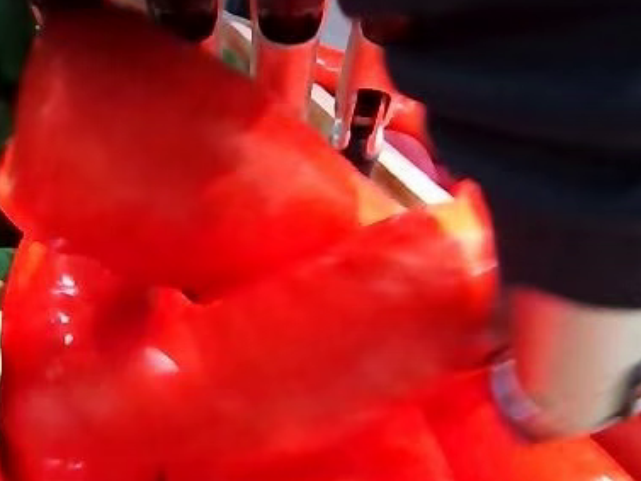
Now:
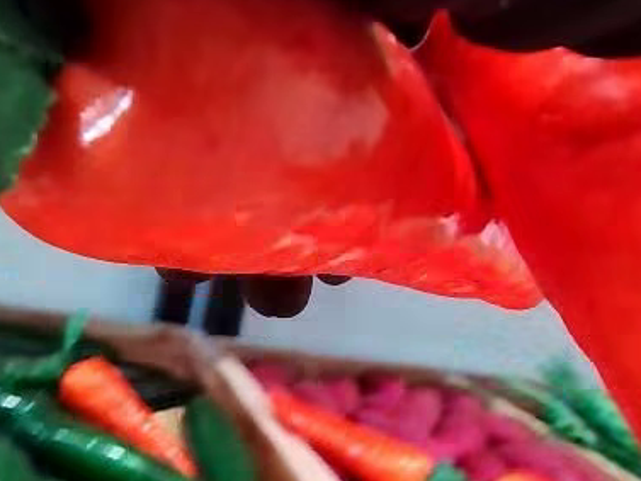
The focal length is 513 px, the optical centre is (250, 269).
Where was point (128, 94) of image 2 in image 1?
moved
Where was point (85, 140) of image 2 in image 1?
moved
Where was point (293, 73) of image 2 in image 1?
moved
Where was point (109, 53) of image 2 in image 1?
moved
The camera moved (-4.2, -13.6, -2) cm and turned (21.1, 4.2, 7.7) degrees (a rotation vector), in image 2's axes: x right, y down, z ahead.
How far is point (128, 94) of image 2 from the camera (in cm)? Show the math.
In image 1: it moved, so can't triangulate
Depth ≈ 5.9 cm
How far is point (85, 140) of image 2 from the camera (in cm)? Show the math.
In image 1: it moved, so can't triangulate
Depth ≈ 6.0 cm
